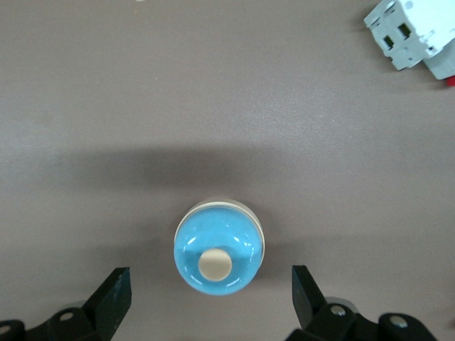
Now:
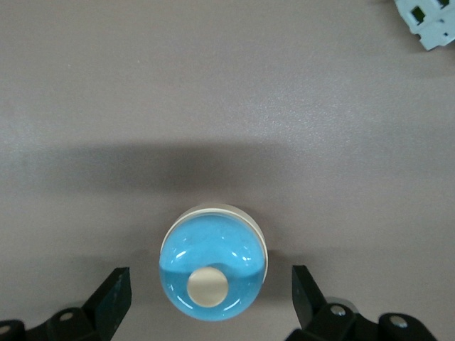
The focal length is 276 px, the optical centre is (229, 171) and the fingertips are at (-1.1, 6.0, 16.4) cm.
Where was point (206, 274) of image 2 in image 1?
[214, 254]
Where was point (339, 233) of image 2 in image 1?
[326, 224]
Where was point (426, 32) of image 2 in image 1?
[396, 56]
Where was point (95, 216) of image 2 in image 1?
[118, 209]
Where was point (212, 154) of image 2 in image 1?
[218, 156]
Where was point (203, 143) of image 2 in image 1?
[210, 147]
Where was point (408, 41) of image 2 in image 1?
[382, 62]
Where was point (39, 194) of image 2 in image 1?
[71, 190]
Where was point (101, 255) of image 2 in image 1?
[122, 242]
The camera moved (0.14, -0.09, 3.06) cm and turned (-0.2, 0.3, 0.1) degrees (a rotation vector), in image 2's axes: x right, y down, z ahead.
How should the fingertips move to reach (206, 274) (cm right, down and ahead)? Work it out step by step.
In image 1: (214, 254)
Lens distortion: small
Corrected for the turn = (214, 254) rotated by (0.2, -0.3, -0.1) degrees = (213, 253)
Parallax in y = 253 - 274 = -21 px
Pixels from centre = 253 - 171 = 82 px
Depth = (focal length * move down - pixels from centre * move ahead) / parallax = (276 * (-0.09) - 82 * 3.06) / (-21) = (-24.84 - 250.92) / (-21) = -275.76 / (-21) = 13.1 cm
Right of the camera = (x - centre x) * depth / focal length = (206 - 229) * 13.1 / 276 = -1.1 cm
Down from the camera = (y - centre y) * depth / focal length = (274 - 171) * 13.1 / 276 = 4.9 cm
From the fingertips = (right, down, depth) - fingertips = (-1.1, 4.9, 13.1) - (-1.1, 6.0, 16.4) = (0.0, -1.1, -3.3) cm
Between the fingers? maybe
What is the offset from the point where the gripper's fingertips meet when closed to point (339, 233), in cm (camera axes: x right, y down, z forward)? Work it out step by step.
In image 1: (326, 224)
Lens distortion: small
Corrected for the turn = (326, 224) rotated by (0.2, -0.3, -0.1) degrees = (324, 223)
Parallax in x = 324 - 339 = -15 px
Pixels from centre = 324 - 229 = 95 px
Depth = (focal length * move right - pixels from centre * move ahead) / parallax = (276 * 0.14 - 95 * 3.06) / (-15) = (38.64 - 290.7) / (-15) = -252.06 / (-15) = 16.8 cm
Right of the camera = (x - centre x) * depth / focal length = (339 - 229) * 16.8 / 276 = 6.7 cm
Down from the camera = (y - centre y) * depth / focal length = (233 - 171) * 16.8 / 276 = 3.8 cm
From the fingertips = (right, down, depth) - fingertips = (6.7, 3.8, 16.8) - (-1.1, 6.0, 16.4) = (7.8, -2.2, 0.4) cm
Between the fingers? no
